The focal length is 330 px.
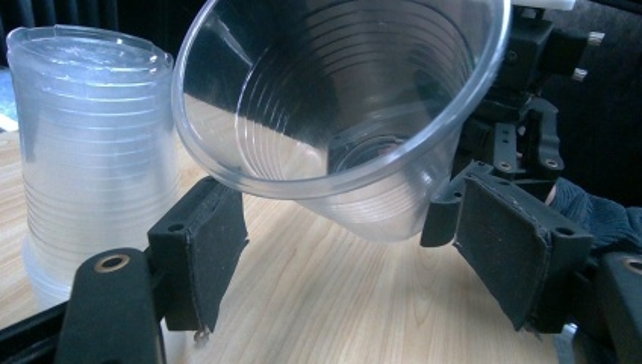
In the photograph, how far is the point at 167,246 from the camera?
0.070 metres

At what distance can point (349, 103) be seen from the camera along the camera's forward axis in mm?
165

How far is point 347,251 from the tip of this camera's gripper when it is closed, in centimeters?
23.9

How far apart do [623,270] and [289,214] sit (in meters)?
0.320

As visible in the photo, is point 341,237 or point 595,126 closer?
point 341,237

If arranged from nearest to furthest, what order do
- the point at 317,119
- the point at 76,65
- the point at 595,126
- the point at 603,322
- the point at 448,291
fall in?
the point at 603,322, the point at 76,65, the point at 317,119, the point at 448,291, the point at 595,126

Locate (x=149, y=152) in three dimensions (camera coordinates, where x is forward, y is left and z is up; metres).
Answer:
(0.130, 0.068, 0.012)

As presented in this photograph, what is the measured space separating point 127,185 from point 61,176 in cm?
2.1

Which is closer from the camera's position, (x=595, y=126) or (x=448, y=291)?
(x=448, y=291)

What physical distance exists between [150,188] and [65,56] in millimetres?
55

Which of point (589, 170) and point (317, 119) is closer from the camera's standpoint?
point (317, 119)

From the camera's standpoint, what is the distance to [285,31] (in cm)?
13.2

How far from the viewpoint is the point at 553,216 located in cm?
7.6

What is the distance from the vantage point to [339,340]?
0.825 ft

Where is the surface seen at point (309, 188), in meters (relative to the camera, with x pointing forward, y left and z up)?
(0.068, 0.002, -0.002)

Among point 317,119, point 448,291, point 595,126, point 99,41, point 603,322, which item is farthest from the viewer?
point 595,126

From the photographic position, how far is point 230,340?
0.755 feet

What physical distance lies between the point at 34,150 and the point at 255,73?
84 mm

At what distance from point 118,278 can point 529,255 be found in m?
0.086

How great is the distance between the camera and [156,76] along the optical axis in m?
0.116

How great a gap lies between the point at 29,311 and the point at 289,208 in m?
0.232

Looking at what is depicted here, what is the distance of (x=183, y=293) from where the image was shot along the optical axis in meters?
0.072

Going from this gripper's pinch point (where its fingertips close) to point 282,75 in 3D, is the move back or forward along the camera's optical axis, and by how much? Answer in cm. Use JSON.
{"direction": "forward", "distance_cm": 3.3}

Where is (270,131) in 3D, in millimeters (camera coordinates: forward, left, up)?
(145, 22, 22)

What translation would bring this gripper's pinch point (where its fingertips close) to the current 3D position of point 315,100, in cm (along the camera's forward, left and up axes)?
(4.9, 1.3, 4.6)

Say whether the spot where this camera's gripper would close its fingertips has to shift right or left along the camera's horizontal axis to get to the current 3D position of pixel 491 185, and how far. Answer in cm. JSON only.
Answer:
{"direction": "right", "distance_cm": 3.7}

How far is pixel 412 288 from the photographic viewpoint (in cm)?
31.9
